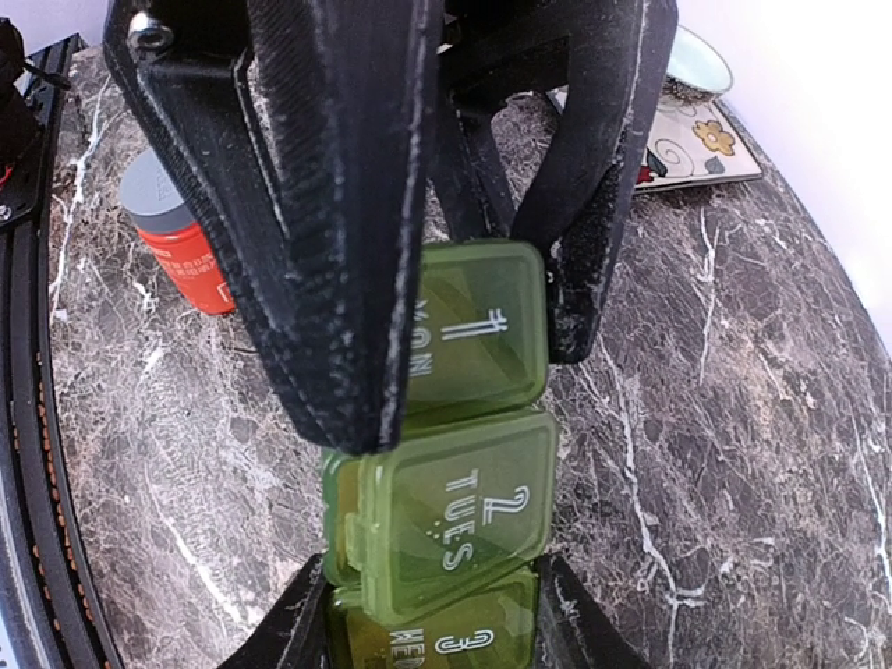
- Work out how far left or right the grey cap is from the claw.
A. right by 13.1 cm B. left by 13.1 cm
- B. left by 13.1 cm
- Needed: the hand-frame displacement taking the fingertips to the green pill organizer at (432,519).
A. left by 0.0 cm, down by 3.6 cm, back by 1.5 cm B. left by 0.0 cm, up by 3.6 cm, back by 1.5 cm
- B. left by 0.0 cm, up by 3.6 cm, back by 1.5 cm
